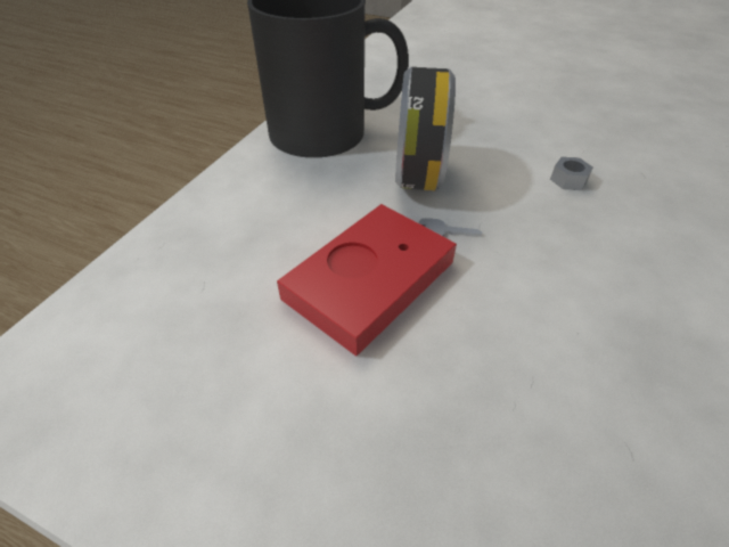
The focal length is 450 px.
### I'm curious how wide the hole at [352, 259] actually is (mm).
31

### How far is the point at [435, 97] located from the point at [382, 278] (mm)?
125

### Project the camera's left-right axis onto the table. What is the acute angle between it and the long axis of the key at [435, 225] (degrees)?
9

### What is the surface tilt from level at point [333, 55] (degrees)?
90

